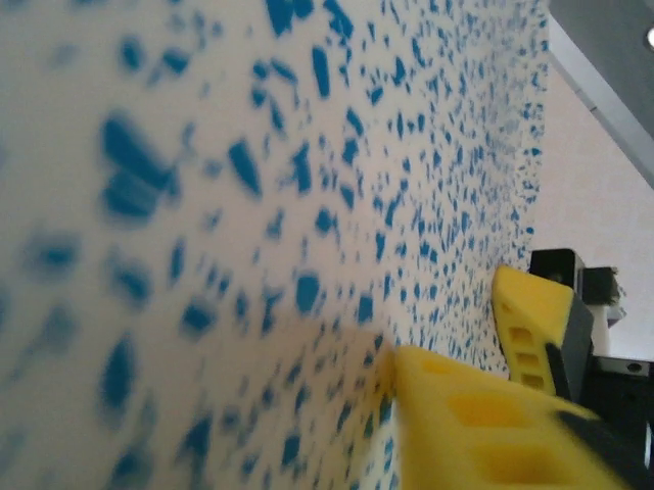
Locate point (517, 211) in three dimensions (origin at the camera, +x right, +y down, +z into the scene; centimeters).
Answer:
(9.6, -1.6, 20.0)

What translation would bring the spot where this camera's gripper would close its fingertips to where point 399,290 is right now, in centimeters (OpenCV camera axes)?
(1.7, -1.8, 0.4)

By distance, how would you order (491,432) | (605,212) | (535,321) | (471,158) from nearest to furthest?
(491,432), (471,158), (535,321), (605,212)

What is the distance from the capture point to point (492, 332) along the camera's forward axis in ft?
0.582

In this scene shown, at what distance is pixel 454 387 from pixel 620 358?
192 mm

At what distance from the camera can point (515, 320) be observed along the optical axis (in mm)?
174

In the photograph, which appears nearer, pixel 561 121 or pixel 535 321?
pixel 535 321

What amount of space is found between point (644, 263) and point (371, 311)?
64.1 cm

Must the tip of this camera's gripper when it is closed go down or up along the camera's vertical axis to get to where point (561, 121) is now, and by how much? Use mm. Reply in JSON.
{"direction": "up", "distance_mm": 202}

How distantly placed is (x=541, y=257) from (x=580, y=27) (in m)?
3.045

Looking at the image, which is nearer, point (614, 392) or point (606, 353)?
point (614, 392)

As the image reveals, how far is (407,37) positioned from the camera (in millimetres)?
98

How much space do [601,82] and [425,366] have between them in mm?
3275

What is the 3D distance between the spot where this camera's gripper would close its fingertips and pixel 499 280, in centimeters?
11.3

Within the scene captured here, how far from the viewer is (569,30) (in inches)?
99.53

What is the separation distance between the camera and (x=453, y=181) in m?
0.127

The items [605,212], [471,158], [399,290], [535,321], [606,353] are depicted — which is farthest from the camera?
[605,212]

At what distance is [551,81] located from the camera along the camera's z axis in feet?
1.847

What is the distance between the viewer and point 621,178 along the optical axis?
1.830ft

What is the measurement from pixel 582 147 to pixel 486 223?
0.516 m

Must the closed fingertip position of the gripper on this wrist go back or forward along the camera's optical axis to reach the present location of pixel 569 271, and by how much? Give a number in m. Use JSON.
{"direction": "forward", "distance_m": 0.152}

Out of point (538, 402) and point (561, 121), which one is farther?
point (561, 121)

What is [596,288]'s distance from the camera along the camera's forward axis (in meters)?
0.244

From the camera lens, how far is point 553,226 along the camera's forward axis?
568mm

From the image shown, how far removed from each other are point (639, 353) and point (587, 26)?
2.790 meters

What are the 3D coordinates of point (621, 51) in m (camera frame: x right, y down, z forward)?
(1.910, -1.237, 2.555)

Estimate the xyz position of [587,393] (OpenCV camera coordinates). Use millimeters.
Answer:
(128, 74, 194)
